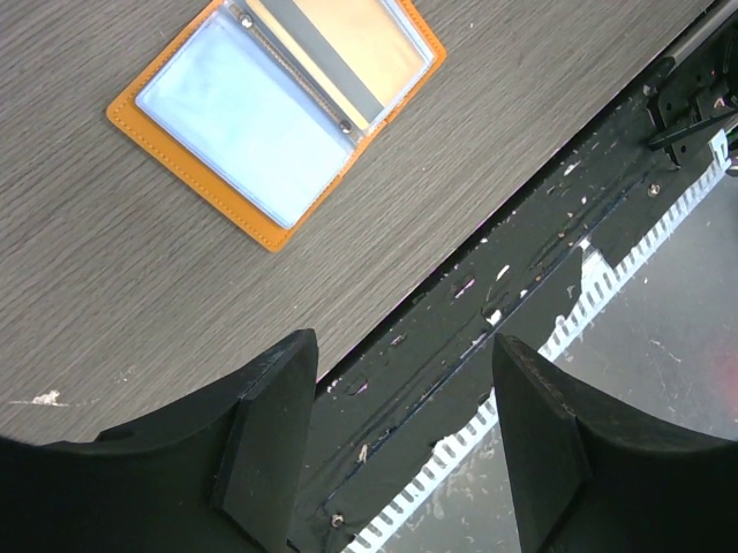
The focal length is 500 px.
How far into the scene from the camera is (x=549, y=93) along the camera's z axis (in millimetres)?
337

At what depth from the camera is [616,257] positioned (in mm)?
393

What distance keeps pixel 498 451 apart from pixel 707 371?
265 mm

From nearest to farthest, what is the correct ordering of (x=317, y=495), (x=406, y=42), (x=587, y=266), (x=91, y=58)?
(x=91, y=58)
(x=406, y=42)
(x=317, y=495)
(x=587, y=266)

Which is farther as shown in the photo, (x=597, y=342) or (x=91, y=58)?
(x=597, y=342)

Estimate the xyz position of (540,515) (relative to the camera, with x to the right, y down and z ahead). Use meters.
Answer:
(0.032, 0.045, 0.091)

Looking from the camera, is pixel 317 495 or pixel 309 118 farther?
pixel 317 495

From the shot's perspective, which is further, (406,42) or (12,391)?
(406,42)

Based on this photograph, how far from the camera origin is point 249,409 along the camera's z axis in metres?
0.09

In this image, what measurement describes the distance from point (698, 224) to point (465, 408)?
0.28m

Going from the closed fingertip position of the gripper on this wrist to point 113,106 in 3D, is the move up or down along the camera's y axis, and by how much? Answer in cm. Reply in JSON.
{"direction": "up", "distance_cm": 9.7}

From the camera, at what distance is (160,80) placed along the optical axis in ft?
0.79

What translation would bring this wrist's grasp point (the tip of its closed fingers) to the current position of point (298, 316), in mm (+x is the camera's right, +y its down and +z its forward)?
(-51, 5, 151)

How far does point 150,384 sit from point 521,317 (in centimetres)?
24.9

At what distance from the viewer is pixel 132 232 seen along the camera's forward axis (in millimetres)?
256

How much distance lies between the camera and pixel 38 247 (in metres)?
0.24

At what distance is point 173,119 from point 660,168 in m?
0.36

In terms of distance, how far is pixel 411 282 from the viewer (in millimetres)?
325

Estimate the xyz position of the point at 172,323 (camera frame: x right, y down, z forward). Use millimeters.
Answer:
(-103, 25, 273)

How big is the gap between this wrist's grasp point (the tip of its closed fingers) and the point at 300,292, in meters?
0.16

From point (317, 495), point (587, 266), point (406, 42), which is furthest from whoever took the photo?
point (587, 266)

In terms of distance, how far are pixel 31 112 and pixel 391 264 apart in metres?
0.20

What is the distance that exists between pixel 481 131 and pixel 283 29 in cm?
13.8

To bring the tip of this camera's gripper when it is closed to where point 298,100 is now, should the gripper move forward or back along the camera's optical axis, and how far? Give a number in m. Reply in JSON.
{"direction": "forward", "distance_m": 0.115}

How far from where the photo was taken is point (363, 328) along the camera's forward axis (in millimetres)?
319

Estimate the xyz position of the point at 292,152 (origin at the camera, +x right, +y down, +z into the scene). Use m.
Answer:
(-0.040, -0.066, 0.268)

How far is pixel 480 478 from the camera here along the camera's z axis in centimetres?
38.4
